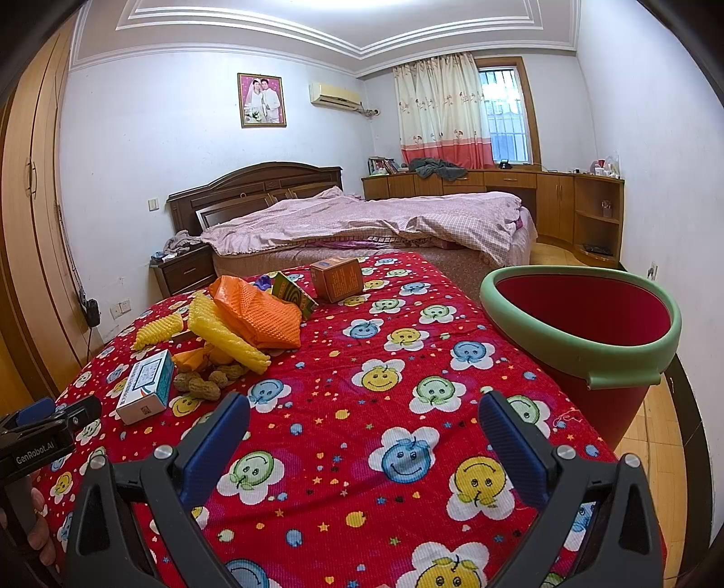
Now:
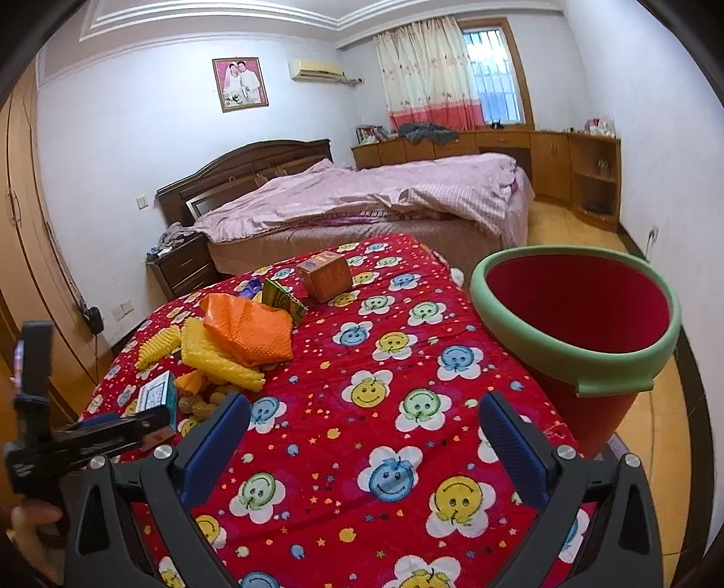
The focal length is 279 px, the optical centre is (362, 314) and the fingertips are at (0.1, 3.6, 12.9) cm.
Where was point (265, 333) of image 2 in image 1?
[275, 319]
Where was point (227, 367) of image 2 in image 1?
[234, 340]
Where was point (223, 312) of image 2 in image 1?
[234, 293]
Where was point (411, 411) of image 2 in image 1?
[425, 396]
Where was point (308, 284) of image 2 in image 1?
[320, 283]
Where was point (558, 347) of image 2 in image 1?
[569, 340]
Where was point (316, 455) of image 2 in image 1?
[323, 435]
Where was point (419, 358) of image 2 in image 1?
[432, 350]
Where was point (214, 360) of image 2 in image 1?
[221, 330]
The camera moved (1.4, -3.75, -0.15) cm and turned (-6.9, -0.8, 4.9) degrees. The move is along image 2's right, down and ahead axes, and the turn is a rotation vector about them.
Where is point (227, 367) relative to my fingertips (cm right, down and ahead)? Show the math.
Match in image 1: (234, 340)
Lens distortion: large, but it mostly cancels out here
With the camera's turn undone = (234, 340) rotated by (6.9, 0.8, -4.9) degrees = (241, 317)
Parallax in y = 317 - 367 = -50 px
Pixels from centre = 317 - 314 = 3 px
Depth = (focal length · move down - pixels from centre · move ahead) / parallax = (279 · (-3.75) - 3 · (-0.15)) / (-50) = (-1046.25 - (-0.45)) / (-50) = -1045.8 / (-50) = 20.9 cm
Right of the camera ≈ -11.2 cm
Down from the camera ≈ 4.4 cm
Offset = (right, down, depth) - fingertips = (-11.2, 4.4, 20.9) - (0.1, 3.6, 12.9) = (-11.3, 0.8, 8.0) cm
If I closed now, would that point be between the fingertips? no
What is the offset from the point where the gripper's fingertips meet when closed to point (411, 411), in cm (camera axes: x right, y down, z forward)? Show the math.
Match in image 1: (425, 396)
Lens distortion: small
With the camera's turn undone = (425, 396) rotated by (6.9, 0.8, -4.9) degrees = (433, 355)
Parallax in y = 355 - 411 = -56 px
Pixels from centre = 355 - 314 = 41 px
Depth = (focal length · move down - pixels from centre · move ahead) / parallax = (279 · (-3.75) - 41 · (-0.15)) / (-56) = (-1046.25 - (-6.15)) / (-56) = -1040.1 / (-56) = 18.6 cm
Right of the camera ≈ 3.4 cm
Down from the camera ≈ 6.9 cm
Offset = (right, down, depth) - fingertips = (3.4, 6.9, 18.6) - (0.1, 3.6, 12.9) = (3.3, 3.3, 5.7) cm
If I closed now, would that point be between the fingertips? no
